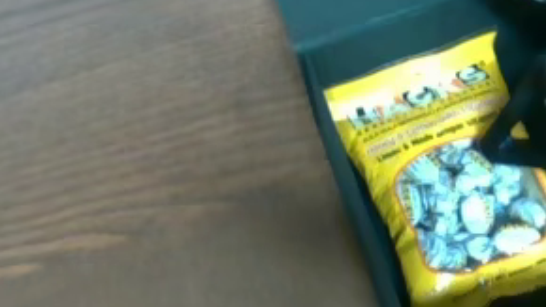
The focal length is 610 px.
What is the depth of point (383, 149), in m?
0.36
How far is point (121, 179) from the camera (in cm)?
42.0
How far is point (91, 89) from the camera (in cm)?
44.8
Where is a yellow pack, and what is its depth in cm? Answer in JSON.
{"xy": [486, 236], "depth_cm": 33.7}
